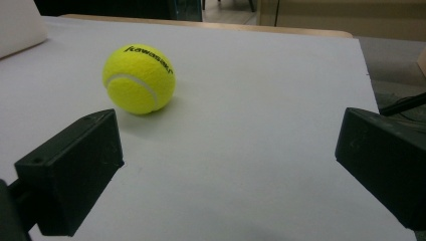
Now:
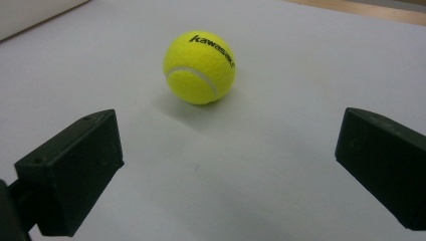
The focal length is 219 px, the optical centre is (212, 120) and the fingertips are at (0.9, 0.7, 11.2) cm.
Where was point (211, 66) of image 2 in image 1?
[146, 71]
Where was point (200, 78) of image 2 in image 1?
[137, 83]
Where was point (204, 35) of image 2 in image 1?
[138, 46]
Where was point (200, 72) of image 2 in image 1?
[136, 77]
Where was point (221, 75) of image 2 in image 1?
[158, 79]
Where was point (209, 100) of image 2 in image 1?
[152, 109]
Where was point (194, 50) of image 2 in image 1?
[128, 58]
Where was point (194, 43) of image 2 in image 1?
[128, 52]
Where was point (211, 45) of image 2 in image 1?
[145, 53]
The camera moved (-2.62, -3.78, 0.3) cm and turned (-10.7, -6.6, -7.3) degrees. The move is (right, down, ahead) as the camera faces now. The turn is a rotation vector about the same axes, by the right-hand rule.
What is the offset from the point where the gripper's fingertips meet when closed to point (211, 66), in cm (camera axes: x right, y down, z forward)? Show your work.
Same point in image 1: (146, 71)
Lens distortion: small
With the camera's turn undone = (146, 71) rotated by (10.7, 6.6, 7.3) degrees = (179, 21)
Disparity in y = 21 − 66 = -45 px
Pixels from centre = 21 − 120 = -99 px
Depth = (focal length × move down − pixels from centre × move ahead) / disparity = (219 × (-3.78) − (-99) × 0.3) / (-45) = (-827.82 − (-29.7)) / (-45) = -798.12 / (-45) = 17.7 cm
Right of the camera = (x − centre x) × depth / focal length = (211 − 212) × 17.7 / 219 = -0.1 cm
Down from the camera = (y − centre y) × depth / focal length = (66 − 120) × 17.7 / 219 = -4.4 cm
From the fingertips = (right, down, depth) − fingertips = (-0.1, -4.4, 17.7) − (0.9, 0.7, 11.2) = (-1.0, -5.1, 6.5) cm
If I closed now, would that point be between the fingertips? no
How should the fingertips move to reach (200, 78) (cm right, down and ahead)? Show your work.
Same point in image 1: (137, 83)
Lens distortion: small
With the camera's turn undone = (137, 83) rotated by (10.7, 6.6, 7.3) degrees = (169, 33)
Disparity in y = 33 − 78 = -45 px
Pixels from centre = 33 − 120 = -87 px
Depth = (focal length × move down − pixels from centre × move ahead) / disparity = (219 × (-3.78) − (-87) × 0.3) / (-45) = (-827.82 − (-26.1)) / (-45) = -801.72 / (-45) = 17.8 cm
Right of the camera = (x − centre x) × depth / focal length = (200 − 212) × 17.8 / 219 = -1.0 cm
Down from the camera = (y − centre y) × depth / focal length = (78 − 120) × 17.8 / 219 = -3.4 cm
From the fingertips = (right, down, depth) − fingertips = (-1.0, -3.4, 17.8) − (0.9, 0.7, 11.2) = (-1.9, -4.1, 6.6) cm
If I closed now, would that point be between the fingertips? no
